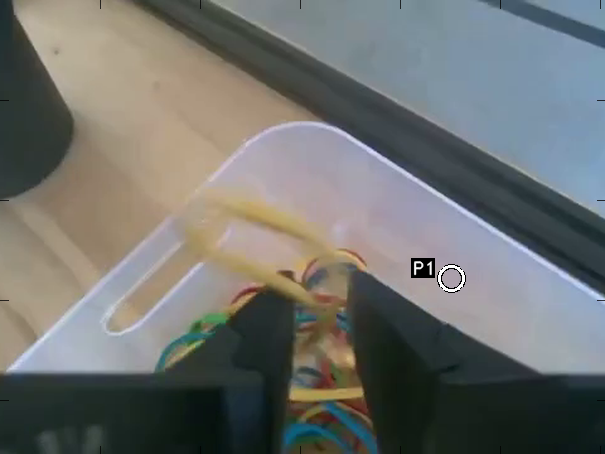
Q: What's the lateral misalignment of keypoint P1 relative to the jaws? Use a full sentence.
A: The sideways correction needed to align the end effector with keypoint P1 is 0.066 m right.
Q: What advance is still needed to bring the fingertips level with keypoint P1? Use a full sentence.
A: The approach-axis offset between the TCP and keypoint P1 is 0.069 m.
